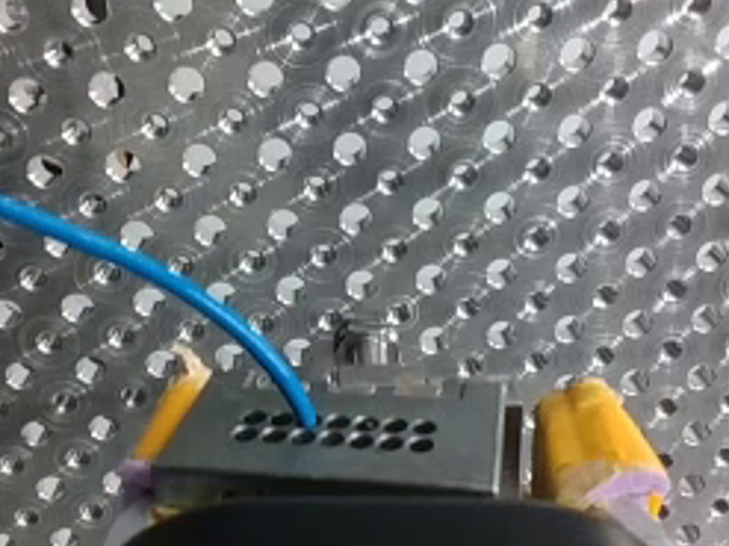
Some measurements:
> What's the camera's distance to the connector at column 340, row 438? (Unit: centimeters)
11.0 cm, roughly.
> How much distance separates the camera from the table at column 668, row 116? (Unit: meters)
0.238 m from the camera.
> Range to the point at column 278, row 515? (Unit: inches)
3.3 in.
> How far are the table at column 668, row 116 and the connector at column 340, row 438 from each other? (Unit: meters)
Close to 0.166 m.
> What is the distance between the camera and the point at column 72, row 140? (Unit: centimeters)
Depth: 23.4 cm.
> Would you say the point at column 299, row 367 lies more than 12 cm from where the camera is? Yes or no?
yes
